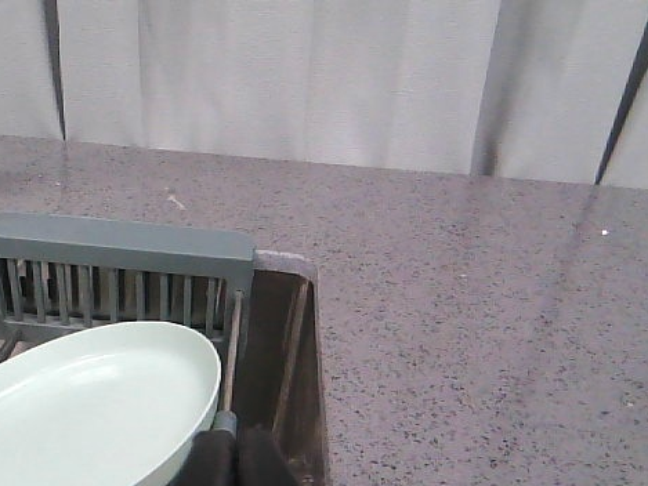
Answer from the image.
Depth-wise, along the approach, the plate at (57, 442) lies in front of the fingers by 0.23 m.
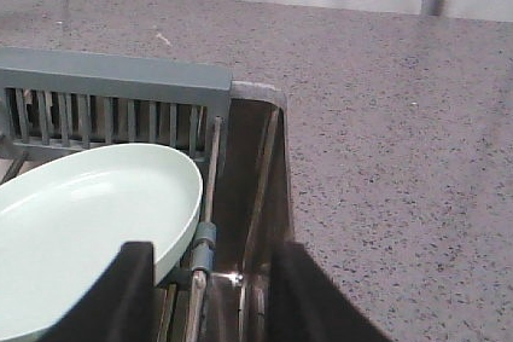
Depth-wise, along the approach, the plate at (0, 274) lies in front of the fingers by 0.21 m.
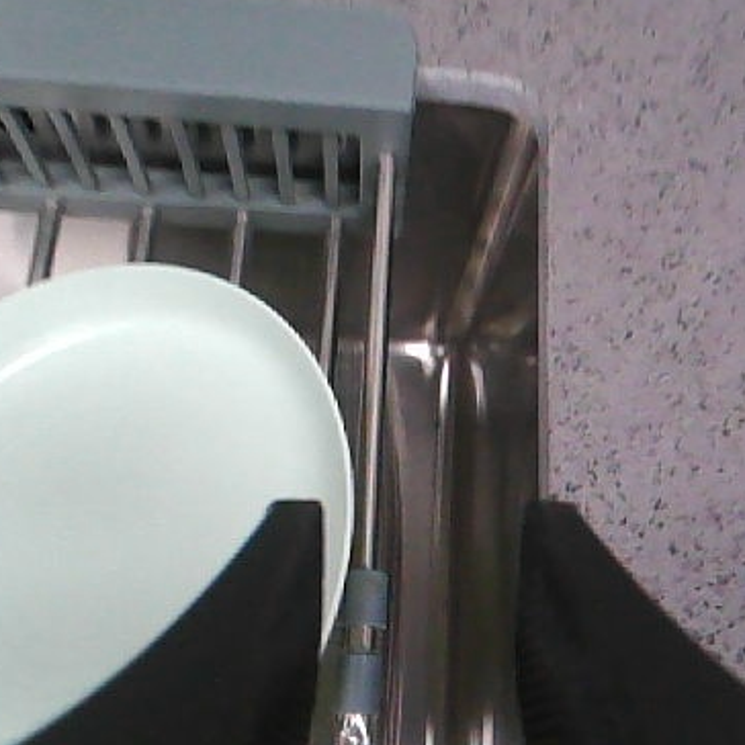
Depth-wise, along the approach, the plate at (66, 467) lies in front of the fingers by 0.18 m.
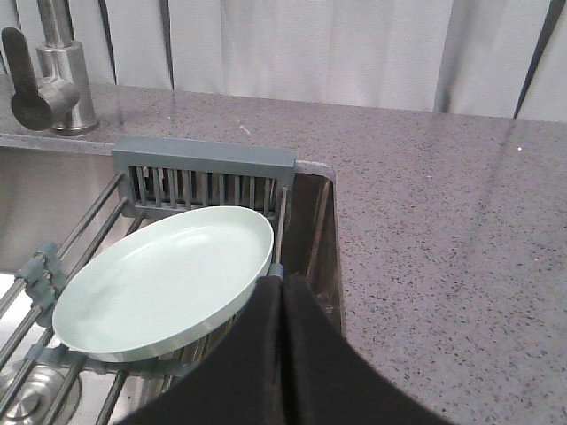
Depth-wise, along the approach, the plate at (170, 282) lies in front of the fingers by 0.23 m.
